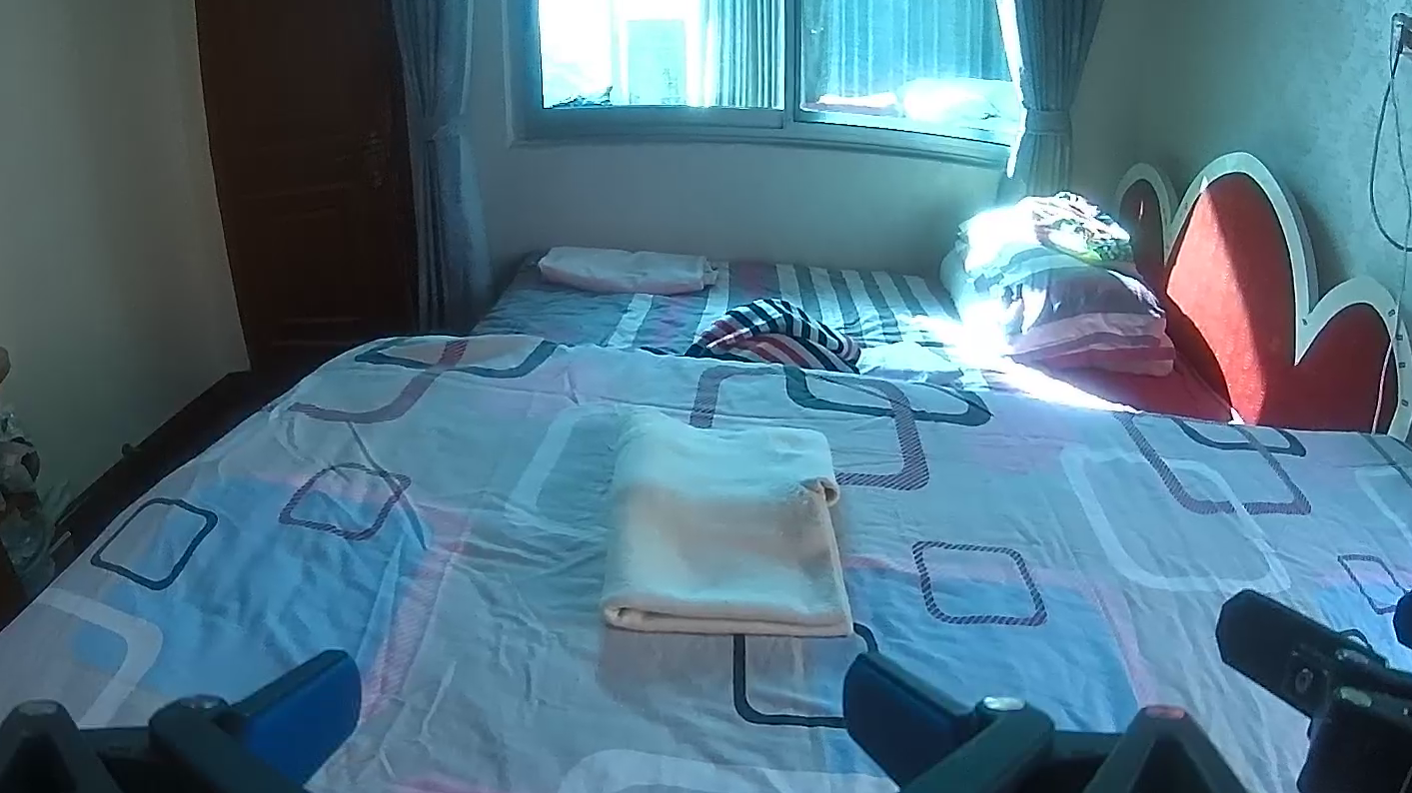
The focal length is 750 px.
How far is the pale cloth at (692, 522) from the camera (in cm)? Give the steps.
Real size: about 17.6 cm
Edges: (613, 519), (833, 529)
Size in pixels = sqrt((833 - 613)^2 + (529 - 519)^2) = 220 px
Distance = focal length * real size / size in pixels = 750 * 17.6 / 220 = 60.0 cm
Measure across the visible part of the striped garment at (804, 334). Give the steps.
Real size: about 28.7 cm
Edges: (712, 325), (856, 340)
Size in pixels = sqrt((856 - 712)^2 + (340 - 325)^2) = 145 px
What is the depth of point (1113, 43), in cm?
163.7
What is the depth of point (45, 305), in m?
1.83
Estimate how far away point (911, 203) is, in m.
2.12
